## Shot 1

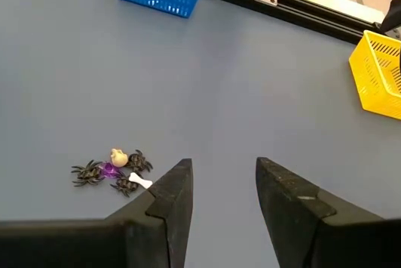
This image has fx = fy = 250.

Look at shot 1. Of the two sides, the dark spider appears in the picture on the left.
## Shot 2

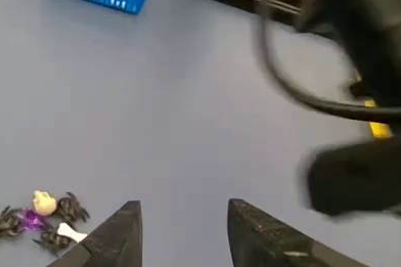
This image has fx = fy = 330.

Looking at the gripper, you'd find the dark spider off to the left in this shot.
